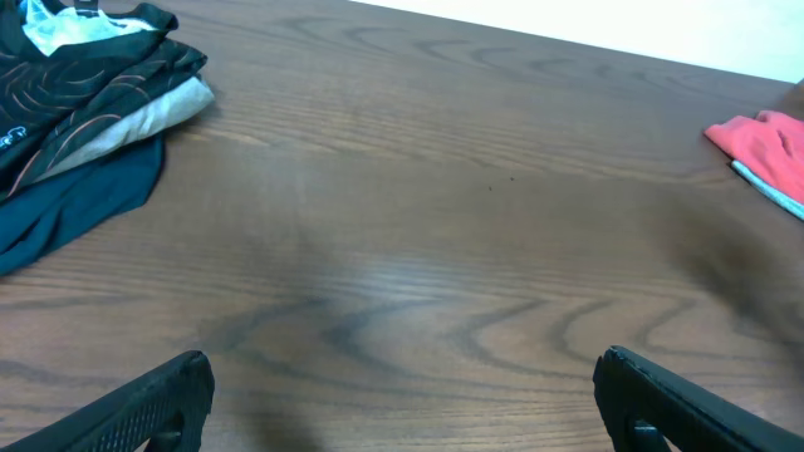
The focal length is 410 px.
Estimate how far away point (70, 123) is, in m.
0.313
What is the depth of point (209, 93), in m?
0.397
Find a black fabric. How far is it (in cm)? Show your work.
Pixel: (59, 207)
Opposite edges: (64, 174), (92, 227)
Size in the image = √((92 − 64)² + (227 − 174)²) = 60 px
Physical size ≈ 4.7 cm
Distance = focal length × physical size ÷ size in the image = 410 × 4.7 ÷ 60 = 32.1 cm
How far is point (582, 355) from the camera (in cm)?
38.8
